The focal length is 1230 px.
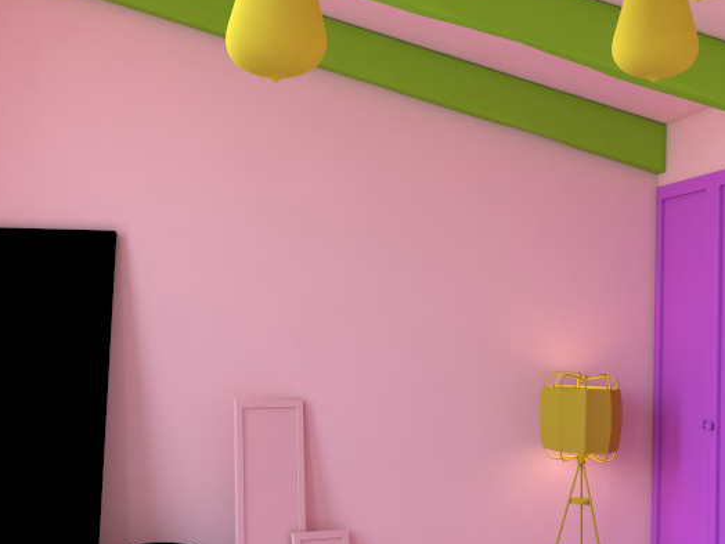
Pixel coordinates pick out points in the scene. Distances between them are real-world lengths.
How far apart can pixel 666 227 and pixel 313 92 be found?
2.21 meters

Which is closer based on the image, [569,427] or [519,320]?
[569,427]

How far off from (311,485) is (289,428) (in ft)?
1.19

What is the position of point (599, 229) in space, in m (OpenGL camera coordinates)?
(1.40, 0.25, -7.27)

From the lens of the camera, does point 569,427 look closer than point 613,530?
Yes

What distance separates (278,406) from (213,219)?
1128mm

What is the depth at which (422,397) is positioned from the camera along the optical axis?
7.13 m

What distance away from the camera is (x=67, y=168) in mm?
6927

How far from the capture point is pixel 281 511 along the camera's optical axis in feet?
22.5

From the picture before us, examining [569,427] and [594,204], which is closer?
[569,427]

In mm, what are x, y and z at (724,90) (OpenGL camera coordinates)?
(1594, 800, -5430)

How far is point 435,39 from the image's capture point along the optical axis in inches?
268

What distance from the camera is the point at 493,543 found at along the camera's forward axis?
7.15 meters

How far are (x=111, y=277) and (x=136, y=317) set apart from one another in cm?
28

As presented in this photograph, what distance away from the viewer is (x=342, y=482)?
7.06 metres

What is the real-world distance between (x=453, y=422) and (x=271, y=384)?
1074mm

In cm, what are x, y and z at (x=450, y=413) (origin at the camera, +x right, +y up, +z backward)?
(51, -82, -714)

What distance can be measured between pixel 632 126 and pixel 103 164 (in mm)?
3073

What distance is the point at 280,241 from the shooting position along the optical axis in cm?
706

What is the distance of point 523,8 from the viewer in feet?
17.5

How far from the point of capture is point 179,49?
23.0 ft
